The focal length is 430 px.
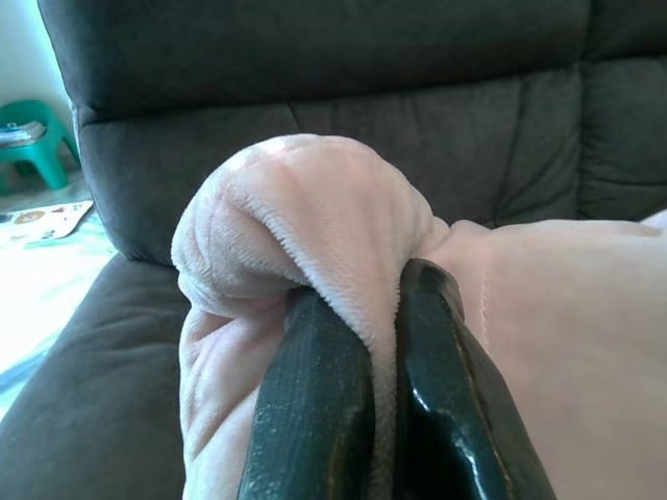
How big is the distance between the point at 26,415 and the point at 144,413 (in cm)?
10.6

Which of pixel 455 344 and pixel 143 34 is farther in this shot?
pixel 143 34

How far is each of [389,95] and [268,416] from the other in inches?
21.29

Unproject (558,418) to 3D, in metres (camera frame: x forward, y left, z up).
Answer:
(0.091, -0.048, -0.037)

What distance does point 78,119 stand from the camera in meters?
0.53

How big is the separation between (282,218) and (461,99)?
552 mm

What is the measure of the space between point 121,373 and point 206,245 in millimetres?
375

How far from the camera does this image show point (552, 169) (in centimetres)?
59.3

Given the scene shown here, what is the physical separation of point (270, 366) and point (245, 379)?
5.1 cm

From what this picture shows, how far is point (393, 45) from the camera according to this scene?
1.651 ft

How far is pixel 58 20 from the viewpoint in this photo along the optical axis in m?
0.47

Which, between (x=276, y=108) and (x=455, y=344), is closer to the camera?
(x=455, y=344)

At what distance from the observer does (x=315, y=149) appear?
0.08 metres

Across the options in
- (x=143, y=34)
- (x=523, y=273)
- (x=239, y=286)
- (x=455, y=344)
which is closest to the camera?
(x=455, y=344)

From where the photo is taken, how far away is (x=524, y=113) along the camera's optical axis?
0.57 meters

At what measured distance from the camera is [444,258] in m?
0.11

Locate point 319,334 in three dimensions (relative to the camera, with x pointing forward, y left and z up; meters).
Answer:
(0.061, 0.003, -0.013)

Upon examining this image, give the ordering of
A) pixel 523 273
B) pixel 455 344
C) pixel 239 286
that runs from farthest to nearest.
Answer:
pixel 523 273 > pixel 239 286 > pixel 455 344

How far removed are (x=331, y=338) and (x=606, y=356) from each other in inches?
3.03

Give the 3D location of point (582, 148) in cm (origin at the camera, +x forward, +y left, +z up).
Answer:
(60.5, -35.3, 14.0)

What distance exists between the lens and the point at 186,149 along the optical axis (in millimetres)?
507

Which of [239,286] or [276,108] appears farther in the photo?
[276,108]

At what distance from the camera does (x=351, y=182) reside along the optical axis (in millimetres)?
76
